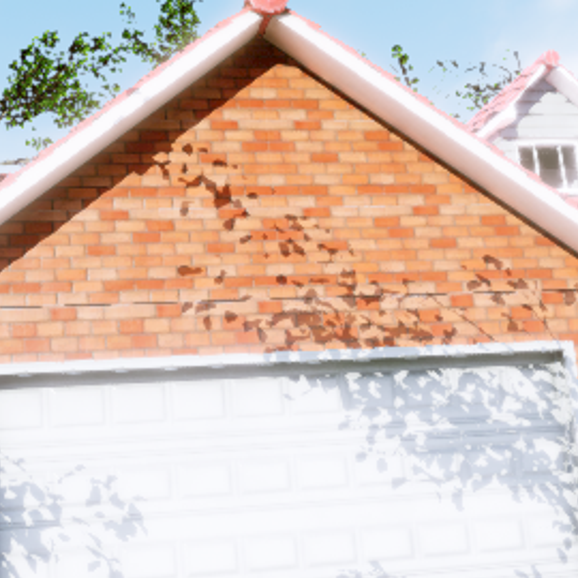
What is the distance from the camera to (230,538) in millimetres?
5308

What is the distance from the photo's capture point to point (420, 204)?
659cm

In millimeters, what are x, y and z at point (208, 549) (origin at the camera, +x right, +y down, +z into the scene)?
(-629, 2070, 5229)

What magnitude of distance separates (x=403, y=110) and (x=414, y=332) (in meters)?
1.91

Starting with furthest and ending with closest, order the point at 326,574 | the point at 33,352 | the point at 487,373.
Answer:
the point at 487,373 > the point at 326,574 > the point at 33,352

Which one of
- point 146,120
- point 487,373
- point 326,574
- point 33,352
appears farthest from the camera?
point 487,373

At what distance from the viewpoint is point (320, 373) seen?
5955 mm

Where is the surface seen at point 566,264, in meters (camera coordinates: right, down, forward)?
(2.38, -0.16, 6.88)

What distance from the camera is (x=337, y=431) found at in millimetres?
5858

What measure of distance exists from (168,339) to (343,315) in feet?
5.00

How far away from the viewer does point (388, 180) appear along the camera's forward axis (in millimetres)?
6549

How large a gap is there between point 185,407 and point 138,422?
0.41 m

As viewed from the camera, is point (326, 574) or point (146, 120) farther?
point (146, 120)

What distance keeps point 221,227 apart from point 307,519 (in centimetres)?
253

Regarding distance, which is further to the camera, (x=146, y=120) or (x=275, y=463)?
(x=146, y=120)

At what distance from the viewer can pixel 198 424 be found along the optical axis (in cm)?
549

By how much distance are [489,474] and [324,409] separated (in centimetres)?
154

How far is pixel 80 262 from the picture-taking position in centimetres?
544

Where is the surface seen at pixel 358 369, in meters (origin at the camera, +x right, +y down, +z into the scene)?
(0.56, 0.71, 6.08)

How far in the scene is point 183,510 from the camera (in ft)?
17.2

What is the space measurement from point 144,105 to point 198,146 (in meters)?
0.58

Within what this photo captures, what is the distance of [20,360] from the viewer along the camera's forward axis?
5060 mm

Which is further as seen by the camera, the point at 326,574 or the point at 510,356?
the point at 510,356
